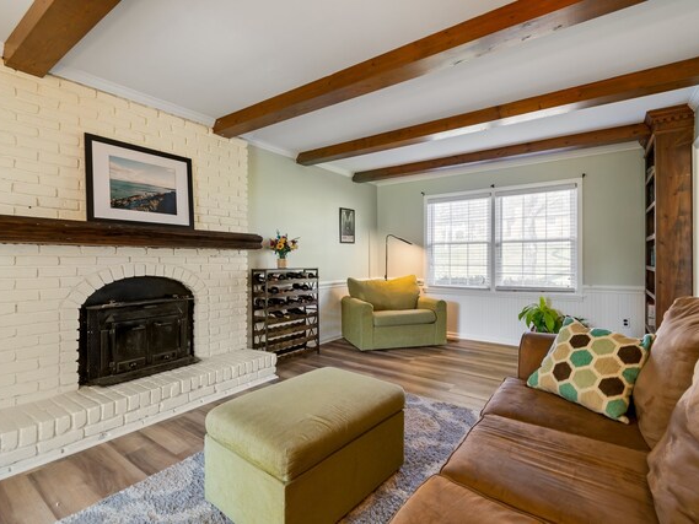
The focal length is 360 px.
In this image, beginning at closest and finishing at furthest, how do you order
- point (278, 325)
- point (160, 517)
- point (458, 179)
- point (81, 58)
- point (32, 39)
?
1. point (160, 517)
2. point (32, 39)
3. point (81, 58)
4. point (278, 325)
5. point (458, 179)

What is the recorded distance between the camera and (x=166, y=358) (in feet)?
9.90

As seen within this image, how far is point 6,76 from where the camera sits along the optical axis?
223cm

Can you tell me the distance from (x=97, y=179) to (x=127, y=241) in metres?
0.50

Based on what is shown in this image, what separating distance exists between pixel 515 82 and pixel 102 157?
312cm

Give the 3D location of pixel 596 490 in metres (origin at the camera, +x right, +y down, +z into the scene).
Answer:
(0.73, 0.68, 1.10)

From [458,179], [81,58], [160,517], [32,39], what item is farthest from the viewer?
[458,179]

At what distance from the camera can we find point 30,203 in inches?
91.8

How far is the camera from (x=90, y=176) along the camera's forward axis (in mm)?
2591

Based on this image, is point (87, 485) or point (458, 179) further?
point (458, 179)

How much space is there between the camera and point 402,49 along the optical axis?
2239 mm

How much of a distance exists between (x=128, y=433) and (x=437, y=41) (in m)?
3.11

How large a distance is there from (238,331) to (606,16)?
364 centimetres

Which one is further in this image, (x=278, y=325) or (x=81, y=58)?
(x=278, y=325)

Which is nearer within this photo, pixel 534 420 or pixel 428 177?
pixel 534 420

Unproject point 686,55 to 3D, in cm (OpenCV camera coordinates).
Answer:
(220, -135, 243)

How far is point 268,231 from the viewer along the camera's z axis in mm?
4140

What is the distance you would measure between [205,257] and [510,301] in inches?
148

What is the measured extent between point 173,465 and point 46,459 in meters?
0.74

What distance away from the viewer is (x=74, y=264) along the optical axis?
2507 mm

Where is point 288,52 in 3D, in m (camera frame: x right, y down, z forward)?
(-0.39, -1.32, 2.29)

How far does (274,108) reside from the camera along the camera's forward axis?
9.46 ft

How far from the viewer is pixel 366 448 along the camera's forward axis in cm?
169
